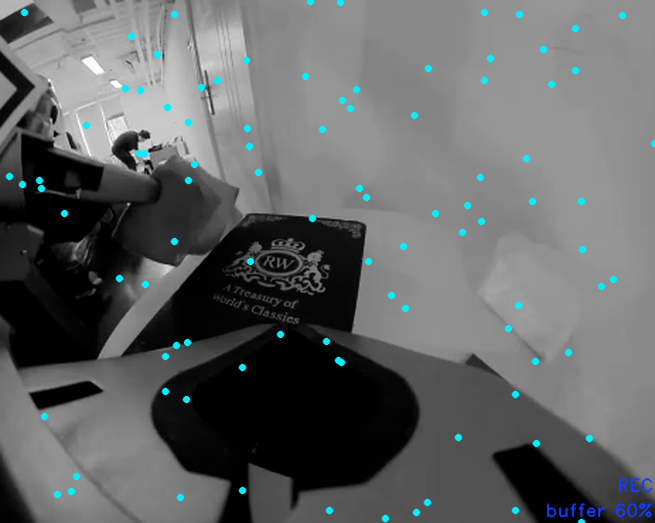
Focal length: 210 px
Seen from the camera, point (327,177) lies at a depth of 22.9 in.
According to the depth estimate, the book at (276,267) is 7.5 in from the camera.
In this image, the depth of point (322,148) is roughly 21.1 in.
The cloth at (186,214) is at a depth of 6.5 in.
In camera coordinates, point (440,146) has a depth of 12.2 in.
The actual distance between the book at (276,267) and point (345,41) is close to 18.6 in.
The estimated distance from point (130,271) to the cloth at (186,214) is 61.3 in.
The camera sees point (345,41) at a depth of 11.8 in.
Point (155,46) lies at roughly 64.1 in from the camera.
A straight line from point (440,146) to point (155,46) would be 179.2 in long.
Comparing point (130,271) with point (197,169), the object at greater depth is point (130,271).
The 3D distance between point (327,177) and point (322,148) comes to 3.3 in.
